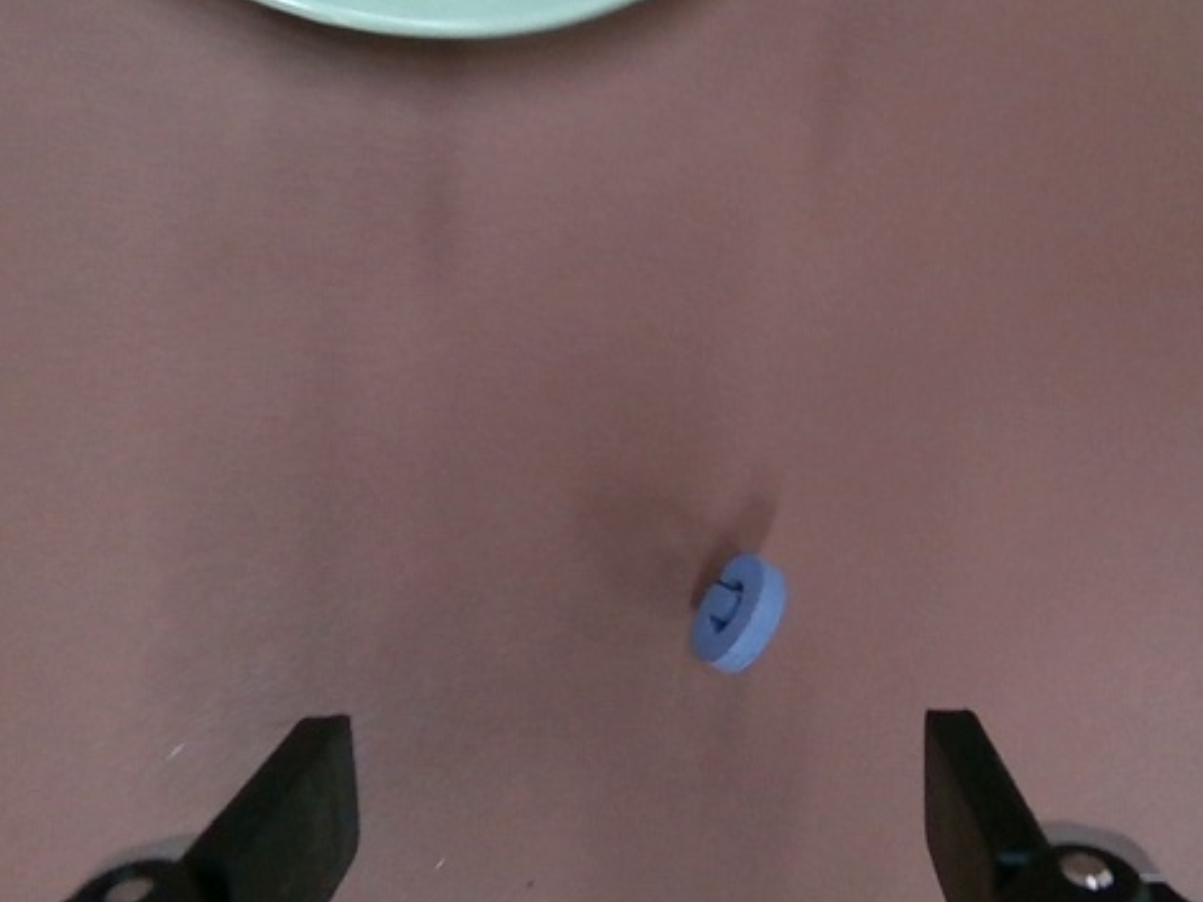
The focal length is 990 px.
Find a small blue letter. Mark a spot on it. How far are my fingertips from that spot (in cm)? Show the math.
Where the fingertips would meet: pixel (640, 731), depth ~ 16.4 cm
Small blue letter: pixel (739, 611), depth ~ 25.5 cm
Ahead = object depth - fingertip depth = 25.5 - 16.4 = 9.1 cm
Right of the fingertips ~ 1.9 cm
Down from the fingertips ~ 0.2 cm
Total distance = sqrt(ahead**2 + right**2 + down**2) = sqrt(9.1**2 + 1.9**2 + 0.2**2) = 9.3 cm
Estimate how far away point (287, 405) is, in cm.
23.5
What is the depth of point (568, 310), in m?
0.248
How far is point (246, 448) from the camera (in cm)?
23.4
